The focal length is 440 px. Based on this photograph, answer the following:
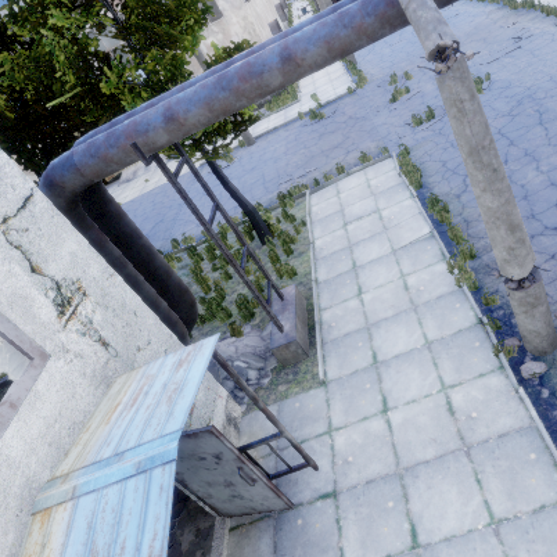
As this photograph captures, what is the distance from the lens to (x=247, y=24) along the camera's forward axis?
24460mm

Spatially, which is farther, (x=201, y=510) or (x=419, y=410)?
(x=201, y=510)

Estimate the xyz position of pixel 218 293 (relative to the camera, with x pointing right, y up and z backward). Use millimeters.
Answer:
(-1549, -328, -12463)

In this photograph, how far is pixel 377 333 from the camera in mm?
8598

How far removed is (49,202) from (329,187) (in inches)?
372

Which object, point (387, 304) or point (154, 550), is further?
point (387, 304)

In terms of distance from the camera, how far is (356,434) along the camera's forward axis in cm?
729

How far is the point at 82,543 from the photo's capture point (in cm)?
421

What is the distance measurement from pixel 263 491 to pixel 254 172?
14.5 metres

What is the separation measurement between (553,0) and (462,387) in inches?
784

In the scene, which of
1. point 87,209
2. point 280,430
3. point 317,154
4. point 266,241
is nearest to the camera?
point 280,430

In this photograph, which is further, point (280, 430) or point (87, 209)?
point (87, 209)

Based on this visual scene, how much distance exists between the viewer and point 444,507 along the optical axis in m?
5.83

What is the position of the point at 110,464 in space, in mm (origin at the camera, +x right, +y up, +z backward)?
(-1529, -1710, -4610)

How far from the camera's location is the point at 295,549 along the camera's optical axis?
21.5 ft

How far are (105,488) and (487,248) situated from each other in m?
7.60

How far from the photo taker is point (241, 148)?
74.1 feet

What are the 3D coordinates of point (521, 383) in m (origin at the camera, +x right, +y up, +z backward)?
(3.64, -1.55, -6.36)

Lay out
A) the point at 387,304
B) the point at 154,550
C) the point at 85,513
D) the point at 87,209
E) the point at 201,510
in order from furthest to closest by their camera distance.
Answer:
the point at 387,304, the point at 87,209, the point at 201,510, the point at 85,513, the point at 154,550

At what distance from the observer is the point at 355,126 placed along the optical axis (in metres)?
17.3

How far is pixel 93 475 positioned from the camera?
4607mm

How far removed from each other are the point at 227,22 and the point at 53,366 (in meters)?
24.5

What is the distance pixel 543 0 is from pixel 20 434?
79.6 ft
